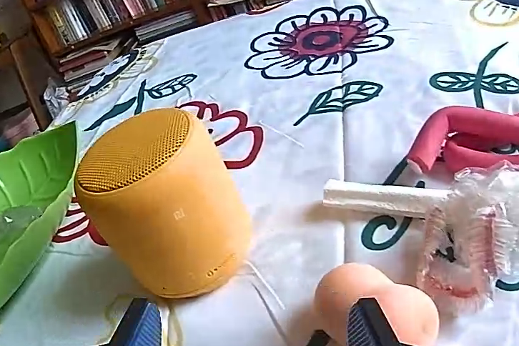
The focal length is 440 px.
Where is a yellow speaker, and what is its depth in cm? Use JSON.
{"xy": [156, 187], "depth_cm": 17.7}
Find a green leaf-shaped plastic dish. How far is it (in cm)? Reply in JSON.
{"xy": [30, 174], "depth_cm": 37.8}
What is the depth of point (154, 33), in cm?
170.9
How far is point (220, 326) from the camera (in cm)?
20.7
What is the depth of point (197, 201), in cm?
19.0
